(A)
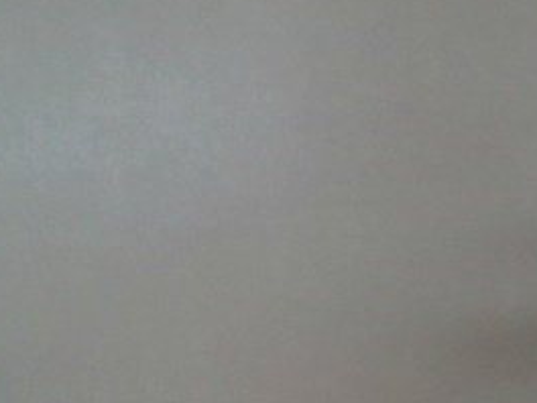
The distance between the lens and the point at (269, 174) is six hundred seventeen millimetres.
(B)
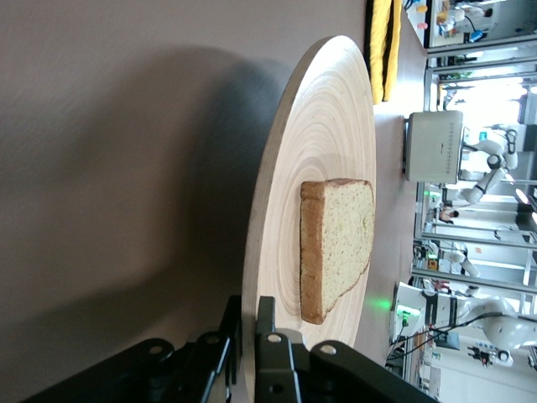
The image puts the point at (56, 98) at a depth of one hundred twenty-nine millimetres.
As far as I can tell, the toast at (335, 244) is two hundred seventy millimetres from the camera.
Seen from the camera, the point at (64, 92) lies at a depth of one hundred thirty-two millimetres.
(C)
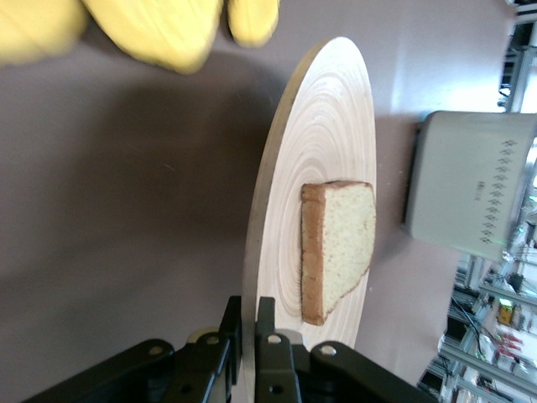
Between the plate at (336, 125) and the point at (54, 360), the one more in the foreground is the point at (54, 360).
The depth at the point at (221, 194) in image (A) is six hundred twenty-three millimetres.
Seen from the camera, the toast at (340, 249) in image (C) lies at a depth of two hundred seventy-one millimetres.
